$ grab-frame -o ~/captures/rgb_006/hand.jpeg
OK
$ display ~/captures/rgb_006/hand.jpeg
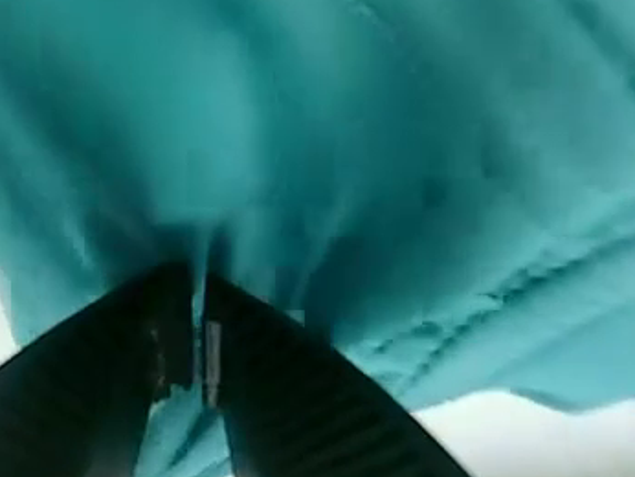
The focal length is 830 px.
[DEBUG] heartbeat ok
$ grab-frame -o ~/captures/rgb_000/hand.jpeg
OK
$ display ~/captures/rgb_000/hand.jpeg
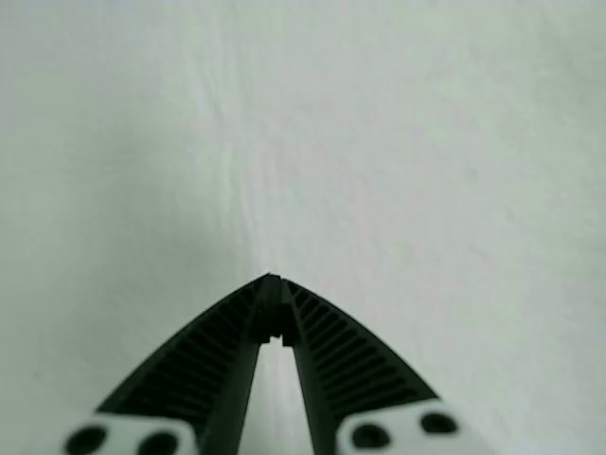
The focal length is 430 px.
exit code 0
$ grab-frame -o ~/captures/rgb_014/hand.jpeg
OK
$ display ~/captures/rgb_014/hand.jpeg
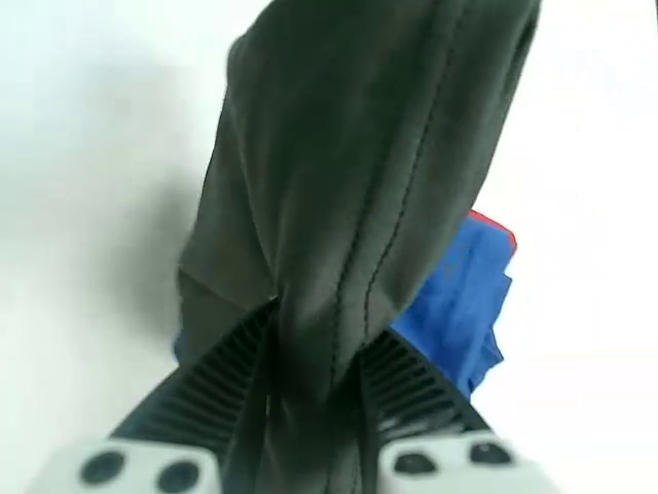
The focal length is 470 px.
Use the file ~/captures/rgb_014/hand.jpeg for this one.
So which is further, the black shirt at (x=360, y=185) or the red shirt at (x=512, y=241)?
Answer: The red shirt
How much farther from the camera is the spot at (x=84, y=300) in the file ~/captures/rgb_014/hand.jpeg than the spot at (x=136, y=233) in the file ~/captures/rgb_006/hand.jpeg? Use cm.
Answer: 14.1cm
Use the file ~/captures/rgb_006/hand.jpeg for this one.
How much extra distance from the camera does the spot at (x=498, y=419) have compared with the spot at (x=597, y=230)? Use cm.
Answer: 3.0cm
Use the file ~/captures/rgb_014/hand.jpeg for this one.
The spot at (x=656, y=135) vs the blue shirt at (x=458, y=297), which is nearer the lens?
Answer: The blue shirt at (x=458, y=297)
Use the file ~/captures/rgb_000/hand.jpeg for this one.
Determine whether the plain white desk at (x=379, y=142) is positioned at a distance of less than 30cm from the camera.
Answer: Yes
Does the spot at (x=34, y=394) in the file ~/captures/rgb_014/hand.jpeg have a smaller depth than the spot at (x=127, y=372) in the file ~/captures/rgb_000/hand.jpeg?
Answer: No
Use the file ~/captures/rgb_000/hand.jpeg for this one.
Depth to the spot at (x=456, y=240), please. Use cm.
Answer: 19.8cm
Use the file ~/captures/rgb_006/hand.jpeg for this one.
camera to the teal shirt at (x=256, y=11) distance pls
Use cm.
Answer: 11.7cm
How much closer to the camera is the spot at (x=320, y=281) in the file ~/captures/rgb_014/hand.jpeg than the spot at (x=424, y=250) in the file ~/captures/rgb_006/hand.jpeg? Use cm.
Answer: 3.4cm
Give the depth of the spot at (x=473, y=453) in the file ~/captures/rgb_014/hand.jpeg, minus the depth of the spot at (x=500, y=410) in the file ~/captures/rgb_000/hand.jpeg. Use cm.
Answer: -11.1cm
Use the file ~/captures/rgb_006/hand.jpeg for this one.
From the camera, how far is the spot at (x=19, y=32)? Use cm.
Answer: 11.8cm
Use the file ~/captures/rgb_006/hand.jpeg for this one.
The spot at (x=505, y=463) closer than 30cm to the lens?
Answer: Yes
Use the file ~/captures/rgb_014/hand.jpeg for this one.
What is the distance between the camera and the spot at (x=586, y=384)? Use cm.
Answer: 33.5cm
